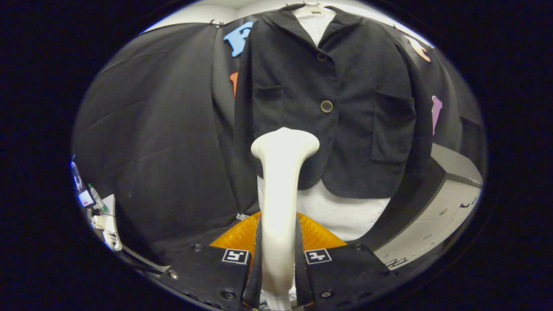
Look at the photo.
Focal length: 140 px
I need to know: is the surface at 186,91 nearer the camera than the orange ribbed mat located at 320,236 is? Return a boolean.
false

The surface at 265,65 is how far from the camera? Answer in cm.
24.2 cm from the camera.

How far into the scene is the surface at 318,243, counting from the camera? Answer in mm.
It's roughly 81 mm from the lens.

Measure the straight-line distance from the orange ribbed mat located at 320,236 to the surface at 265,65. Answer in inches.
approx 13.4 in

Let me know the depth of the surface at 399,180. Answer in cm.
Maybe 20.9 cm.

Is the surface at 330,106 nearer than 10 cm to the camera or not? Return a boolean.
false

